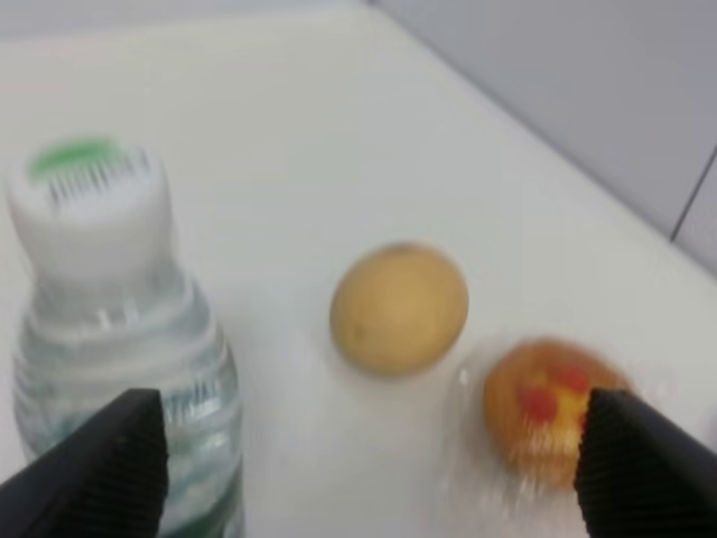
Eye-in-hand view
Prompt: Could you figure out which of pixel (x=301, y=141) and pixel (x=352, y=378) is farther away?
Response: Pixel (x=301, y=141)

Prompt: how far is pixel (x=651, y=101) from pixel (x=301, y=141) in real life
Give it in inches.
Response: Approx. 9.0 inches

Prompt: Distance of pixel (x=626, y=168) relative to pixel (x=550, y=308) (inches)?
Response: Approx. 5.1 inches

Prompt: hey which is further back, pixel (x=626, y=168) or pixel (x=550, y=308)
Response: Pixel (x=626, y=168)

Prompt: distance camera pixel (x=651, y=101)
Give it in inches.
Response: Approx. 16.3 inches

